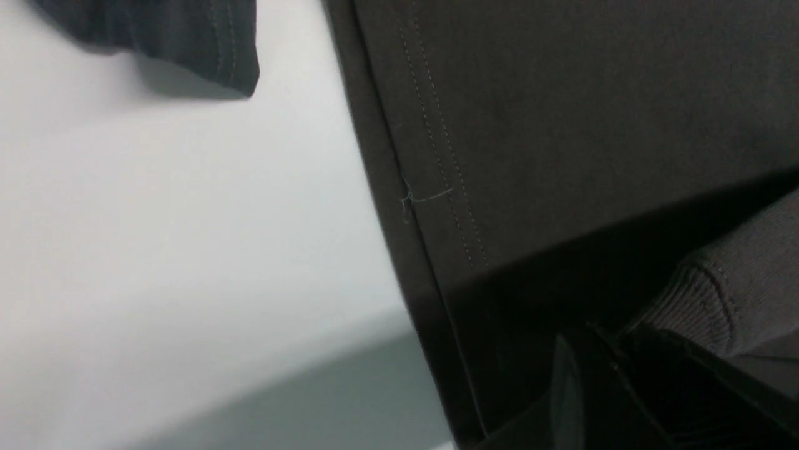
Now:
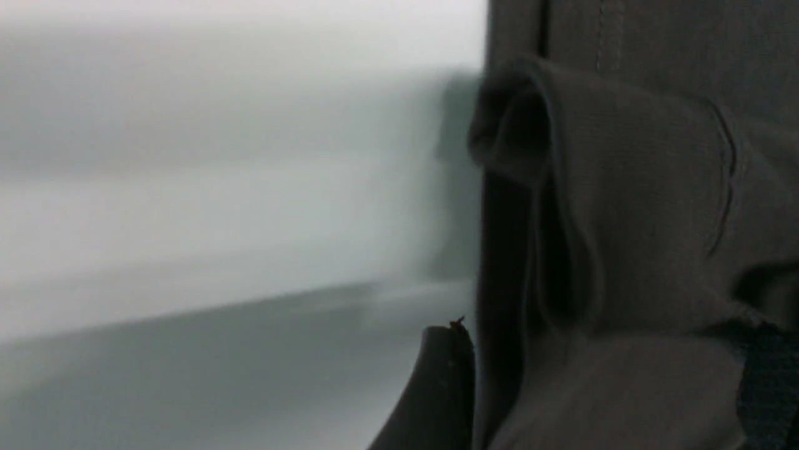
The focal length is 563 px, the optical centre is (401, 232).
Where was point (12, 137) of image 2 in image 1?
[145, 383]
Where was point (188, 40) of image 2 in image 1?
[225, 306]
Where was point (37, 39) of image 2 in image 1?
[150, 328]
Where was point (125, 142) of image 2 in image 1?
[203, 370]
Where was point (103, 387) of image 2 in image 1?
out of view
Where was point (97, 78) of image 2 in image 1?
[182, 339]
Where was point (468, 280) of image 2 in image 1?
[437, 402]
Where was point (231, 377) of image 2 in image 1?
out of view
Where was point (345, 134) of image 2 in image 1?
[325, 330]
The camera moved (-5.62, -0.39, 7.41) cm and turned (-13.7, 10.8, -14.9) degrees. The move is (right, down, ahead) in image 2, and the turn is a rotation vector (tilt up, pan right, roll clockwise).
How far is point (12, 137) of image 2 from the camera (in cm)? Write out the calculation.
In image 1: (145, 383)
Lens distortion: small
Corrected for the turn = (145, 383) rotated by (13.7, -10.8, 14.9) degrees = (-5, 164)
Disparity in y = 164 - 137 = 27 px
Pixels from centre = 164 - 232 = -68 px
Depth = (focal length * move down - pixels from centre * move ahead) / disparity = (563 * (-0.39) - (-68) * 7.41) / 27 = (-219.57 - (-503.88)) / 27 = 284.31 / 27 = 10.5 cm
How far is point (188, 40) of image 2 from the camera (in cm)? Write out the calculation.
In image 1: (225, 306)
Lens distortion: small
Corrected for the turn = (225, 306) rotated by (13.7, -10.8, 14.9) degrees = (102, 105)
Disparity in x = 102 - 188 = -86 px
Pixels from centre = 102 - 401 = -299 px
Depth = (focal length * move right - pixels from centre * move ahead) / disparity = (563 * (-5.62) - (-299) * 7.41) / (-86) = (-3164.06 - (-2215.59)) / (-86) = -948.47 / (-86) = 11.0 cm
